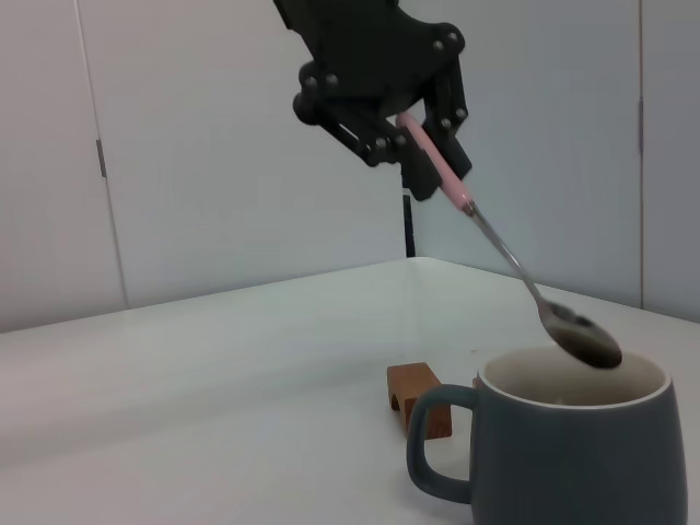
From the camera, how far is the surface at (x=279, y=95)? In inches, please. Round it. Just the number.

34

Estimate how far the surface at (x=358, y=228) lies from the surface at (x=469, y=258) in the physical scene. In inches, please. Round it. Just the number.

7

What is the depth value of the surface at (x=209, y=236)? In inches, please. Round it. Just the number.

34

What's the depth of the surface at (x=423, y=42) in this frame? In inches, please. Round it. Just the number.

13

